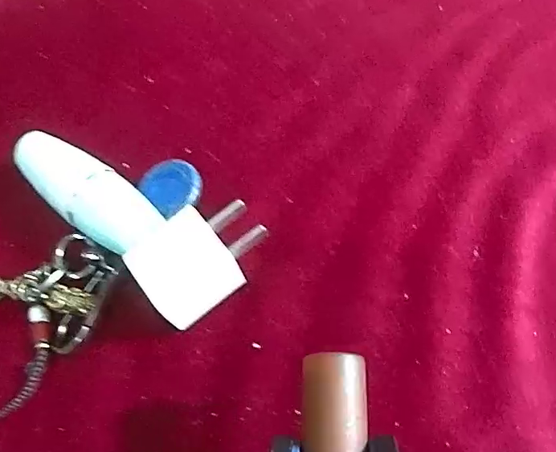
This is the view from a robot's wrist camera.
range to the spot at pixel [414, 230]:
18 centimeters
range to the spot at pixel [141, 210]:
17 centimeters
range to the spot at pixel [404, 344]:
16 centimeters
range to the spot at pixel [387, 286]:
17 centimeters
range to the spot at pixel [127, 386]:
16 centimeters
